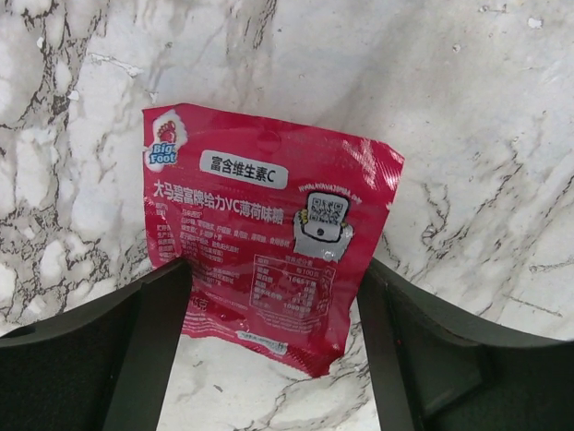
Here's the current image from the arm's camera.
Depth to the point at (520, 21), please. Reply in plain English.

Looks like 11.1 centimeters.

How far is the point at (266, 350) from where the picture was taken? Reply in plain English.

14.8 centimeters or so.

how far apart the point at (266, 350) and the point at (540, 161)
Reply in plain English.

That's roughly 12.7 centimeters.

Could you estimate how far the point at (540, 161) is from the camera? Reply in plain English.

Approximately 13.0 centimeters.

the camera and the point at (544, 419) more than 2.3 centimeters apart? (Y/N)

Y

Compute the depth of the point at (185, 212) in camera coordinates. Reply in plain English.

The depth is 12.7 centimeters.

